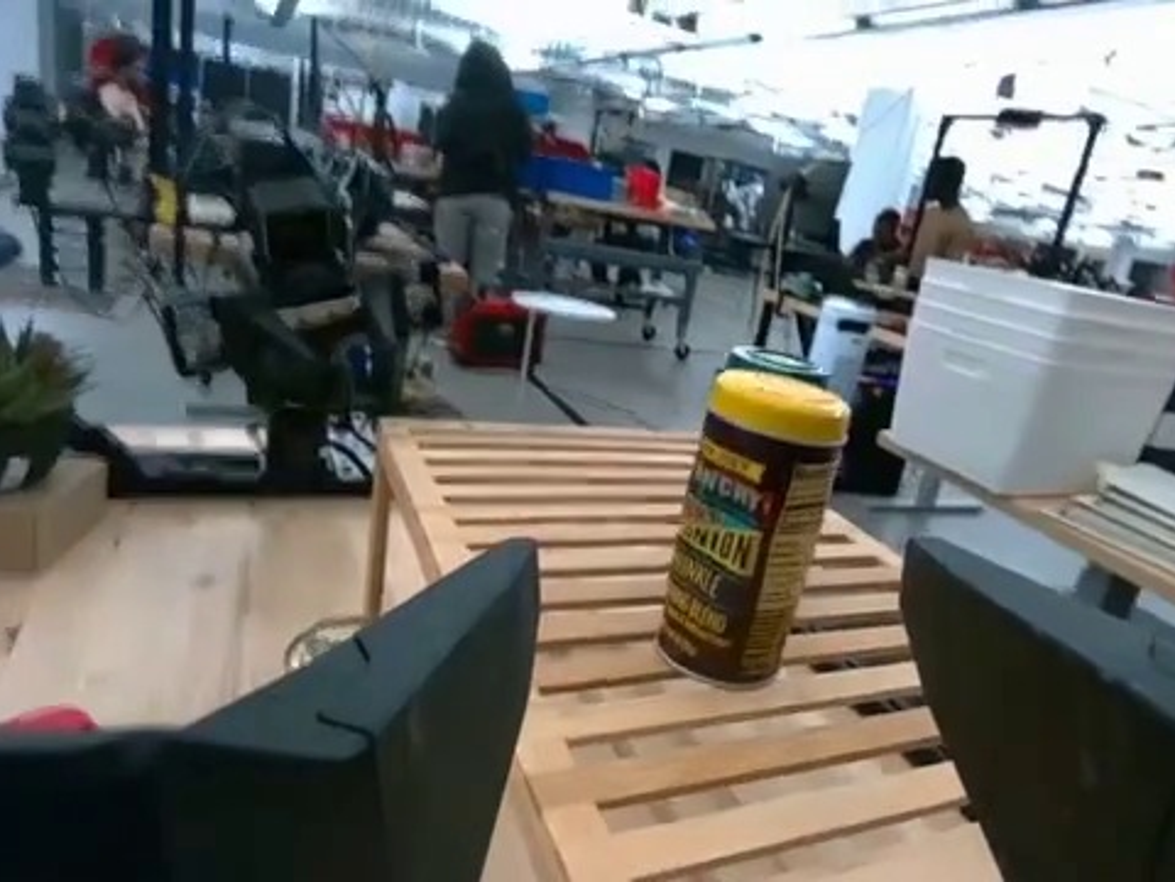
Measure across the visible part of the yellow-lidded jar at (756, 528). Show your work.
Physical span ~ 4.8 cm
Opposite edges: (684, 511), (815, 543)
Span in the image = sqrt((815 - 684)**2 + (543 - 511)**2) = 135 px
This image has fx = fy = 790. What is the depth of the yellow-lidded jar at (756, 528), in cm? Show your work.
Distance from the camera = focal length * physical span / span in the image = 790 * 4.8 / 135 = 28.1 cm
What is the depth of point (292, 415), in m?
0.739
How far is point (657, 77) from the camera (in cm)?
442.5
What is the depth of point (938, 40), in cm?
425.2
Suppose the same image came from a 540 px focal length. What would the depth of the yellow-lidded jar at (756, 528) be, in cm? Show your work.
Distance from the camera = focal length * physical span / span in the image = 540 * 4.8 / 135 = 19.2 cm
